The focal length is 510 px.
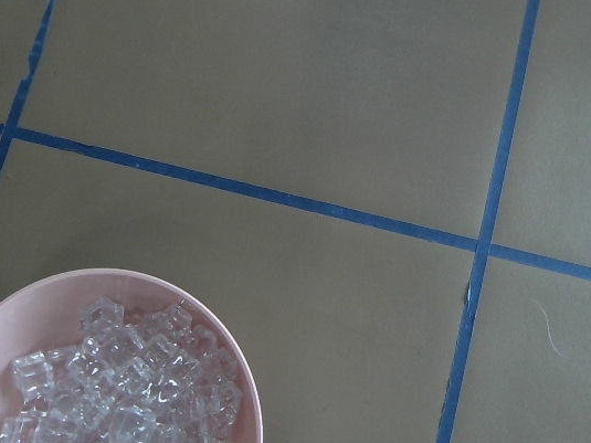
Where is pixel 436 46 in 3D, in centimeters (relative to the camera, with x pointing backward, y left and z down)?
(-42.6, -12.0, -14.8)

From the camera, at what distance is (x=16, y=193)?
1.390 ft

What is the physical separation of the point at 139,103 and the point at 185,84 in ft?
0.13

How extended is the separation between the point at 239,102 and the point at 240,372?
21.8 centimetres

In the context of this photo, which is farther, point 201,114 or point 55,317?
point 201,114

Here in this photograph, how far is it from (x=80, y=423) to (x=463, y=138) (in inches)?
14.10

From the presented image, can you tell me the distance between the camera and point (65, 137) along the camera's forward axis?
428mm

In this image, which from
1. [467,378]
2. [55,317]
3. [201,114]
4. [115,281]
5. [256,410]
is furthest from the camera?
[201,114]

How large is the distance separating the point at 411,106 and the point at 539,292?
0.18 meters

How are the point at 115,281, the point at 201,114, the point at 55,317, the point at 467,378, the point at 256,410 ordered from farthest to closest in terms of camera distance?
the point at 201,114, the point at 467,378, the point at 55,317, the point at 115,281, the point at 256,410

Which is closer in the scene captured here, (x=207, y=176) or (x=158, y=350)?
(x=158, y=350)

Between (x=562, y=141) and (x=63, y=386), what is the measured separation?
1.393ft

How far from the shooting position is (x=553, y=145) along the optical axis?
0.41m

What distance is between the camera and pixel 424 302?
1.322ft

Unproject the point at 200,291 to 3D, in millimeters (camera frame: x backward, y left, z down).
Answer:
(-410, 75, 55)

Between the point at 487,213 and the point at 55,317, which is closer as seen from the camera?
the point at 55,317

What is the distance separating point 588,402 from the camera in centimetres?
39.1

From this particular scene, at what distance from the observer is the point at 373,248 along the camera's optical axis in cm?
40.9

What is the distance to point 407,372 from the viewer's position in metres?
0.40

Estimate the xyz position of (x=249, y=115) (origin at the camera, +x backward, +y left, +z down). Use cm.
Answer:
(-42.5, 3.9, -8.9)

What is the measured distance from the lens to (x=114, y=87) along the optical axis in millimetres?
431

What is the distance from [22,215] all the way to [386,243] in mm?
296

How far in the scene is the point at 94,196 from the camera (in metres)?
0.42
